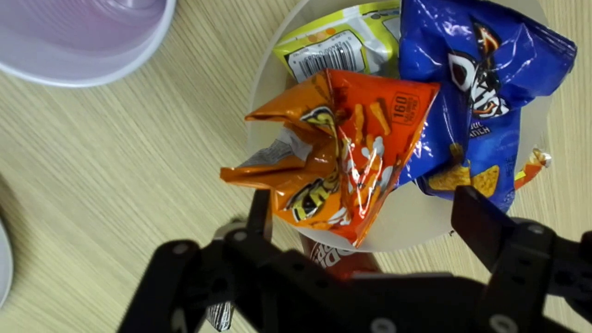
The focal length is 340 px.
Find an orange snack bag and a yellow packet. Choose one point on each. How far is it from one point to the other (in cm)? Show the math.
Orange snack bag: pixel (334, 160), depth: about 18.5 cm
Yellow packet: pixel (348, 40), depth: about 19.8 cm
Gap in the image plane: about 7.1 cm
Depth gap = 19.8 - 18.5 = 1.3 cm
Straight-line distance = sqrt(gap in the image plane^2 + depth gap^2) = sqrt(7.1^2 + 1.3^2) = 7.2 cm
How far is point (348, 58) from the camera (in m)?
0.201
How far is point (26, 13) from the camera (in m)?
0.149
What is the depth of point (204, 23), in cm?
24.8
